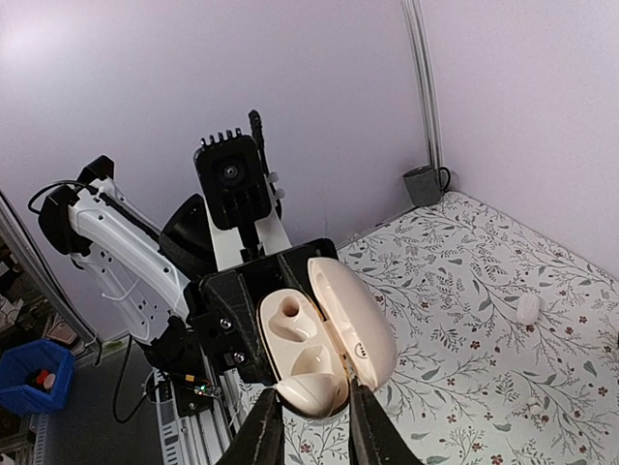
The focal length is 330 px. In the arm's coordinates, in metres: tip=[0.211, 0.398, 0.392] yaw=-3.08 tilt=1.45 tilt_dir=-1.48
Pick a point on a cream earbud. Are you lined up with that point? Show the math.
Cream earbud: pixel (310, 392)
Spot straight below the gripper: (315, 399)
Error right in the image: about 0.002 m
Error up in the image: about -0.004 m
Image right, in the arm's axes = (cos(yaw), sin(yaw)) = (cos(-3.08), sin(-3.08)) = (-0.998, -0.062)
Image up, in the arm's axes = (-sin(yaw), cos(yaw)) = (0.062, -0.998)
Move = error right * image right + error up * image up = 0.002 * (-0.998, -0.062) + (-0.004) * (0.062, -0.998) = (-0.002, 0.004) m
Target = tip + move = (0.211, 0.398) + (-0.002, 0.004) = (0.209, 0.402) m
Length of the move = sqrt((-0.002)^2 + 0.004^2) = 0.004 m
Lined up (within 0.02 m)? 0.004 < 0.02, so yes
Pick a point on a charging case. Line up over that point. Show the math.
Charging case: pixel (308, 338)
Spot straight below the gripper: (315, 399)
Error right in the image: about -0.002 m
Error up in the image: about 0.024 m
Image right, in the arm's axes = (cos(yaw), sin(yaw)) = (cos(-3.08), sin(-3.08)) = (-0.998, -0.062)
Image up, in the arm's axes = (-sin(yaw), cos(yaw)) = (0.062, -0.998)
Move = error right * image right + error up * image up = -0.002 * (-0.998, -0.062) + 0.024 * (0.062, -0.998) = (0.003, -0.024) m
Target = tip + move = (0.211, 0.398) + (0.003, -0.024) = (0.214, 0.374) m
Length of the move = sqrt(0.003^2 + (-0.024)^2) = 0.024 m
Lined up already (within 0.02 m)? 0.024 >= 0.02, so no
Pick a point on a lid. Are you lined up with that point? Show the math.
Lid: pixel (349, 305)
Spot straight below the gripper: (315, 399)
Error right in the image: about 0.015 m
Error up in the image: about 0.023 m
Image right, in the arm's axes = (cos(yaw), sin(yaw)) = (cos(-3.08), sin(-3.08)) = (-0.998, -0.062)
Image up, in the arm's axes = (-sin(yaw), cos(yaw)) = (0.062, -0.998)
Move = error right * image right + error up * image up = 0.015 * (-0.998, -0.062) + 0.023 * (0.062, -0.998) = (-0.014, -0.024) m
Target = tip + move = (0.211, 0.398) + (-0.014, -0.024) = (0.197, 0.374) m
Length of the move = sqrt((-0.014)^2 + (-0.024)^2) = 0.028 m
Lined up (within 0.02 m)? 0.028 >= 0.02, so no
